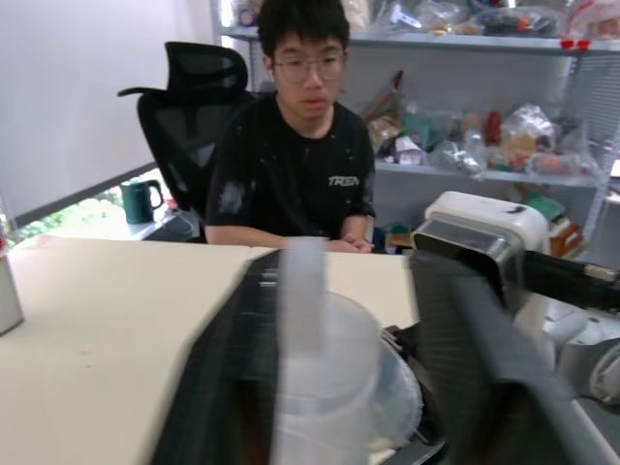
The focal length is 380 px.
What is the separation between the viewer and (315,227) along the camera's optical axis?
0.965m

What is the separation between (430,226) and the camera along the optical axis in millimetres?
152

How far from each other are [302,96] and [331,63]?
89mm

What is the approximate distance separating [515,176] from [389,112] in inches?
20.79

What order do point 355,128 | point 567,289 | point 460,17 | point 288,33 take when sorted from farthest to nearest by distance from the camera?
point 460,17 → point 355,128 → point 288,33 → point 567,289

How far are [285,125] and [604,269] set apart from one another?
814 millimetres

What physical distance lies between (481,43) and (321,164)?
30.55 inches

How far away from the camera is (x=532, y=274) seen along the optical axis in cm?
13.4

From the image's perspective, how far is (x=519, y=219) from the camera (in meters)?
0.133

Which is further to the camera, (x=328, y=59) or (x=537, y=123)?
(x=537, y=123)

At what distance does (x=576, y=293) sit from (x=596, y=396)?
0.466 feet

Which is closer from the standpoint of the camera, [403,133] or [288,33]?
[288,33]

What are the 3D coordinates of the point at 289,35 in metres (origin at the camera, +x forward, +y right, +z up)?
(0.761, -0.044, 0.407)

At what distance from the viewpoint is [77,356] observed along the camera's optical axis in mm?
391

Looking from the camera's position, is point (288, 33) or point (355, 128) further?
point (355, 128)

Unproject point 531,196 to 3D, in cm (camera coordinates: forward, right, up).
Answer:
(149.8, 87.4, 16.2)

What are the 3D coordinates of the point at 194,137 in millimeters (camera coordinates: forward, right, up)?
(1077, -330, 283)

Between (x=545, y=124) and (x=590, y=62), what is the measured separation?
30.8 centimetres

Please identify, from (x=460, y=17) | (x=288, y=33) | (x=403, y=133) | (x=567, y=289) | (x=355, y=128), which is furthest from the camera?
(x=403, y=133)

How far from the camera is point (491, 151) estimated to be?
142.0 cm

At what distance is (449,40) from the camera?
125.0 cm

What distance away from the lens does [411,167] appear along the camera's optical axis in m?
1.472

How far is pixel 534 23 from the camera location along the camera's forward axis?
1.204 meters
